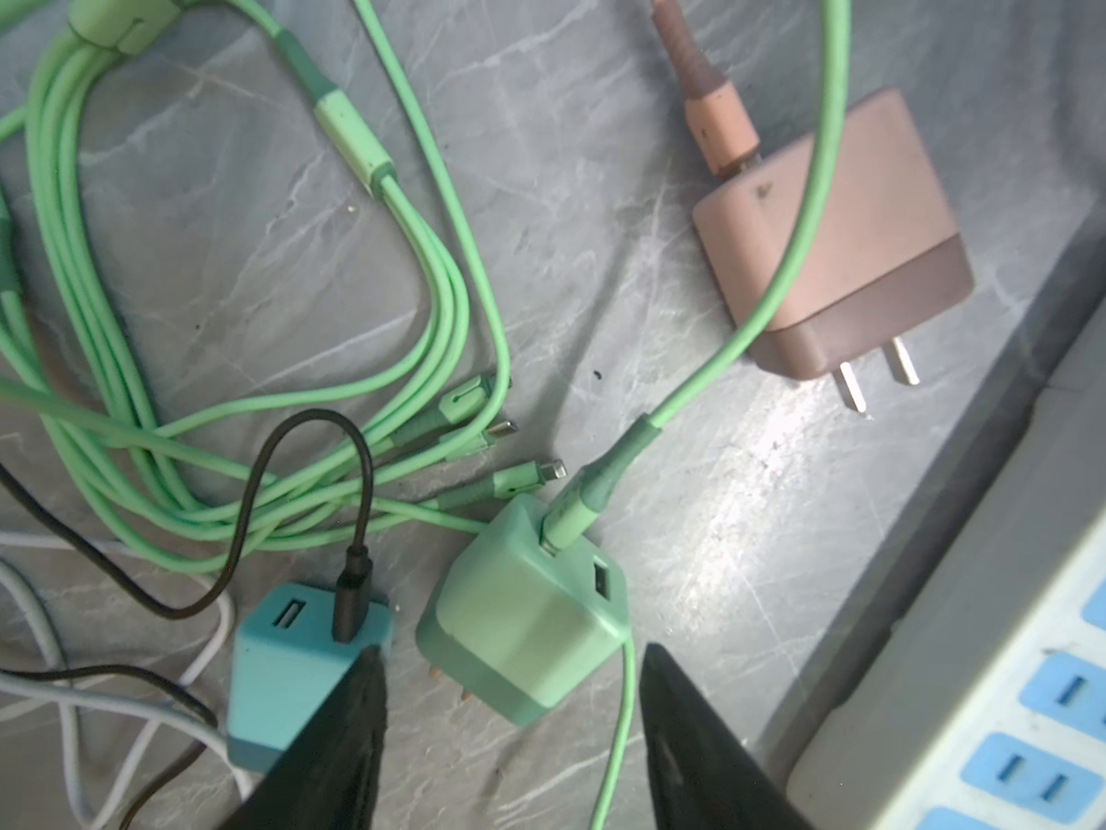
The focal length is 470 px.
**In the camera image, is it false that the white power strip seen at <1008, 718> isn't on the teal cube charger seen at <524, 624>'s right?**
yes

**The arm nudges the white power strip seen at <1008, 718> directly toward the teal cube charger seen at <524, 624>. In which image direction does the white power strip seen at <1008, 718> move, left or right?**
left

